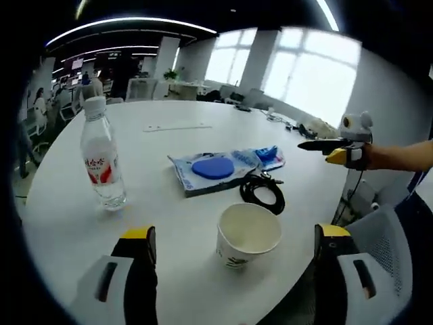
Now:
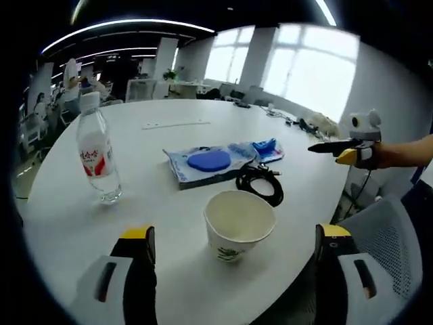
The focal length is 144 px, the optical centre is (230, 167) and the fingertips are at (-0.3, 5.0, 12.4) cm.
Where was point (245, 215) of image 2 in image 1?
[254, 228]
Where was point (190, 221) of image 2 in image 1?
[196, 229]
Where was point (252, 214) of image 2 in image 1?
[259, 227]
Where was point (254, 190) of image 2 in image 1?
[257, 199]
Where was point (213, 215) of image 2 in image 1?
[225, 228]
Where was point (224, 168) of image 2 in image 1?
[227, 176]
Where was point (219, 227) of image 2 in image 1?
[230, 238]
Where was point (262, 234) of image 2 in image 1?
[270, 246]
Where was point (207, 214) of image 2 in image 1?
[220, 227]
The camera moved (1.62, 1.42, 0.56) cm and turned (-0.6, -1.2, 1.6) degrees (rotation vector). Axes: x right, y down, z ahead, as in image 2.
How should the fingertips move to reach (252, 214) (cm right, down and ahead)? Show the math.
Same point in image 1: (259, 227)
Lens distortion: too large to triangulate
Depth by eye ≈ 17.0 cm
Right of the camera ≈ 2.6 cm
Down from the camera ≈ 5.9 cm
From the fingertips = (right, down, depth) - fingertips = (2.6, 5.9, 17.0) - (-0.3, 5.0, 12.4) = (2.9, 0.9, 4.6) cm
Would closing now pinch that exact spot? no
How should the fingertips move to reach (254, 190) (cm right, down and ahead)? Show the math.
Same point in image 1: (257, 199)
Lens distortion: small
Corrected for the turn = (257, 199) rotated by (0.6, 1.2, -1.6) degrees = (261, 197)
Disparity in x = 261 - 254 = 7 px, too small to triangulate
Depth by eye ≈ 27.8 cm
Right of the camera ≈ 4.6 cm
Down from the camera ≈ 4.6 cm
From the fingertips = (right, down, depth) - fingertips = (4.6, 4.6, 27.8) - (-0.3, 5.0, 12.4) = (4.9, -0.4, 15.4) cm
Would closing now pinch that exact spot? no
